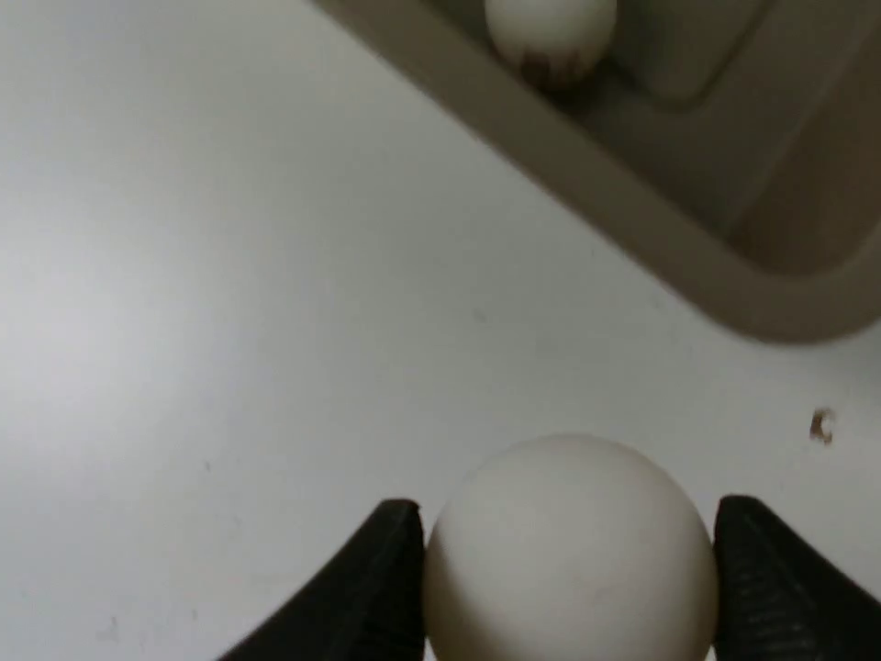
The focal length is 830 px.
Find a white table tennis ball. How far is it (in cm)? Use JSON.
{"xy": [572, 567], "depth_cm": 10.0}
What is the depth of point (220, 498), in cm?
26.9
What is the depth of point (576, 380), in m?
0.276
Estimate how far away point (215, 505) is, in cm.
26.8
